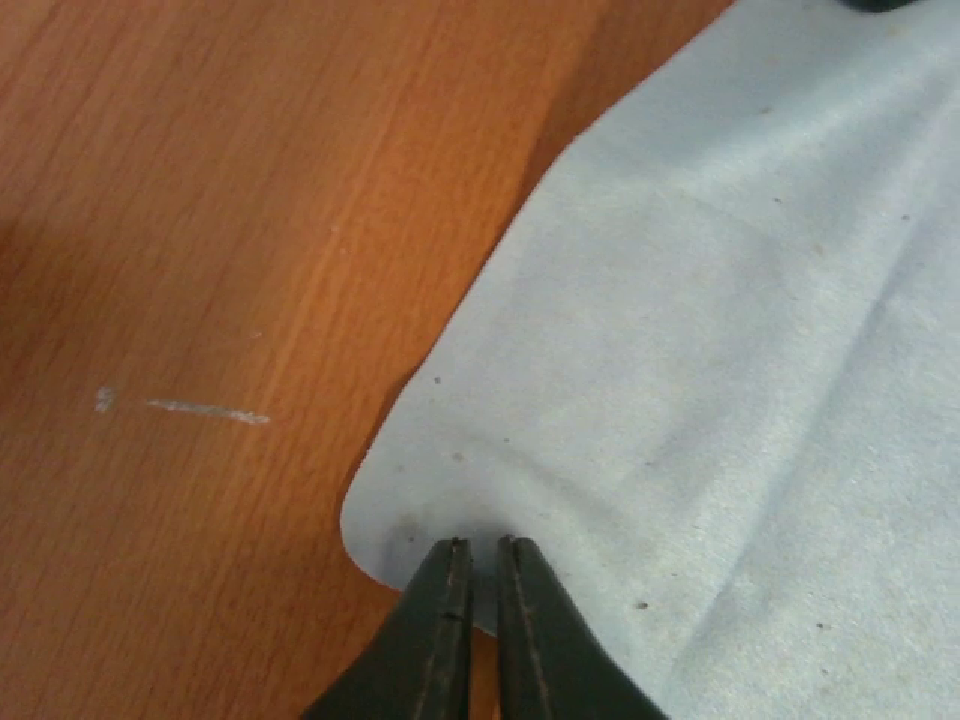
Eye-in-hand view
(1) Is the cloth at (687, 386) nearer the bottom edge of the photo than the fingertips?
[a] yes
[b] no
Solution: b
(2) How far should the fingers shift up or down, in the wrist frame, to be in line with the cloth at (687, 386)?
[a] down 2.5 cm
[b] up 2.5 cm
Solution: b
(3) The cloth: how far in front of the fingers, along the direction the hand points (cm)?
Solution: 1.9 cm
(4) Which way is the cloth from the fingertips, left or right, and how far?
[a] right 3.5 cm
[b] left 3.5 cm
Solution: a
